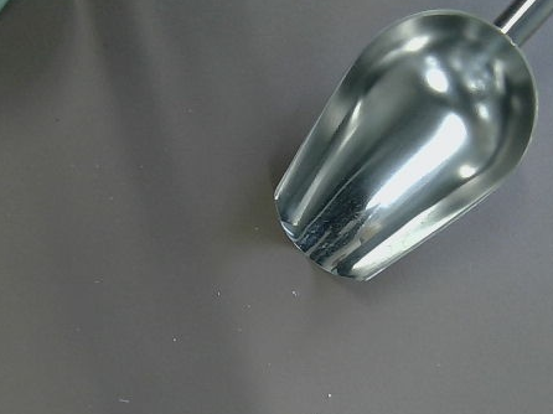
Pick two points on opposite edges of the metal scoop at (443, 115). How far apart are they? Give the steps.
Physical span ≈ 10.2 cm
Edges: (358, 57), (515, 165)
Apparent span = sqrt((515 - 358)^2 + (165 - 57)^2) = 191 px
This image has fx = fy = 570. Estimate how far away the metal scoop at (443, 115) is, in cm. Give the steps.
Depth = focal length * physical span / apparent span = 570 * 10.2 / 191 = 30.4 cm
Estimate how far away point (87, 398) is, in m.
0.337
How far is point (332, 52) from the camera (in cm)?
32.5
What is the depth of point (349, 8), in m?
0.324
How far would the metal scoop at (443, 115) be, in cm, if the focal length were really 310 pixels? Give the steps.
Depth = focal length * physical span / apparent span = 310 * 10.2 / 191 = 16.6 cm
